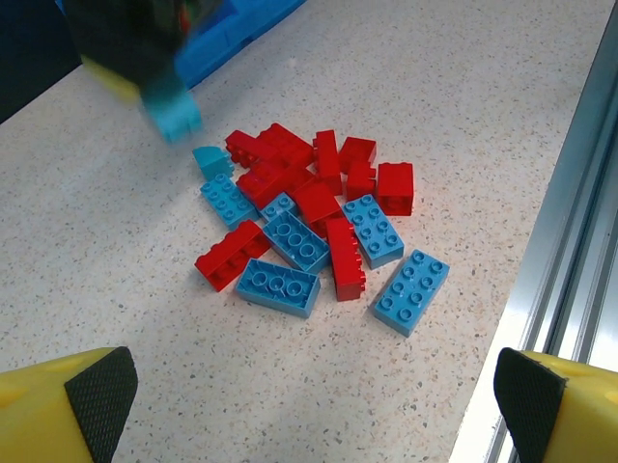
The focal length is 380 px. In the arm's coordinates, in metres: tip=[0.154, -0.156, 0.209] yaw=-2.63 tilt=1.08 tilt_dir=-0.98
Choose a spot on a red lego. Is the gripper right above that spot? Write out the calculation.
Red lego: pixel (222, 264)
Where the gripper would land: (355, 446)
Error right in the image ≈ -0.105 m
Error up in the image ≈ 0.135 m
Image right, in the arm's axes = (cos(yaw), sin(yaw)) = (cos(-2.63), sin(-2.63)) = (-0.872, -0.490)
Image up, in the arm's axes = (-sin(yaw), cos(yaw)) = (0.490, -0.872)
Move = error right * image right + error up * image up = -0.105 * (-0.872, -0.490) + 0.135 * (0.490, -0.872) = (0.158, -0.066) m
Target = tip + move = (0.154, -0.156) + (0.158, -0.066) = (0.312, -0.222) m
Length of the move = sqrt(0.158^2 + (-0.066)^2) = 0.171 m
Lined up (within 0.02 m)? 0.171 >= 0.02, so no
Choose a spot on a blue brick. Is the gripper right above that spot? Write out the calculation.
Blue brick: pixel (380, 241)
Where the gripper would land: (355, 446)
Error right in the image ≈ 0.031 m
Error up in the image ≈ 0.152 m
Image right, in the arm's axes = (cos(yaw), sin(yaw)) = (cos(-2.63), sin(-2.63)) = (-0.872, -0.490)
Image up, in the arm's axes = (-sin(yaw), cos(yaw)) = (0.490, -0.872)
Move = error right * image right + error up * image up = 0.031 * (-0.872, -0.490) + 0.152 * (0.490, -0.872) = (0.047, -0.148) m
Target = tip + move = (0.154, -0.156) + (0.047, -0.148) = (0.201, -0.304) m
Length of the move = sqrt(0.047^2 + (-0.148)^2) = 0.155 m
Lined up (within 0.02 m)? 0.155 >= 0.02, so no
